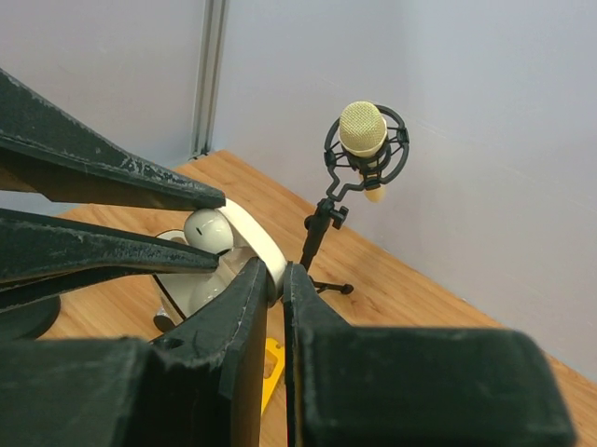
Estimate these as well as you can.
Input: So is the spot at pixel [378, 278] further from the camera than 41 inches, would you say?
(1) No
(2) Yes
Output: 1
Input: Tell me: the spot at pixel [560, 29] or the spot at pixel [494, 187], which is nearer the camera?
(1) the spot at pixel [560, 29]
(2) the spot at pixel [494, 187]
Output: 1
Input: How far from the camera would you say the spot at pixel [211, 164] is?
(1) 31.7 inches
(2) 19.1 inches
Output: 1
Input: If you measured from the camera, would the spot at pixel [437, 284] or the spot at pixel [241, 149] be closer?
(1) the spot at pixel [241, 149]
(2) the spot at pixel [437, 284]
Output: 2
